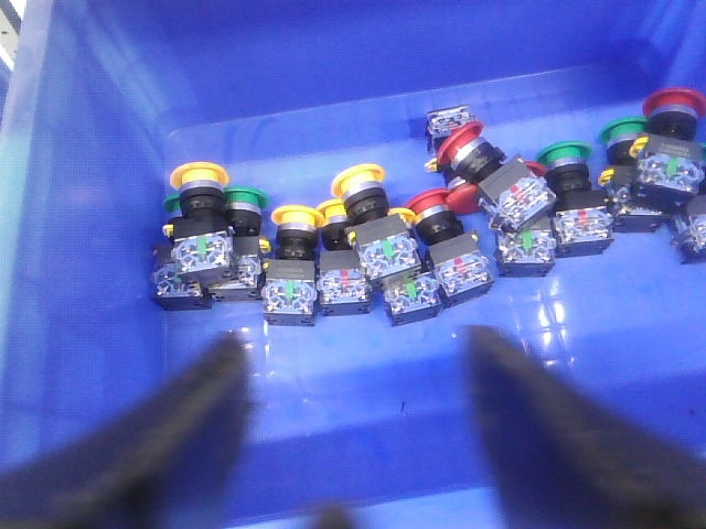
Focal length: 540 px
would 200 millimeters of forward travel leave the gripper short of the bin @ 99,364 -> nope
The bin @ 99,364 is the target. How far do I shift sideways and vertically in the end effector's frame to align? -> Go 5.0 inches to the left and 3.3 inches down.
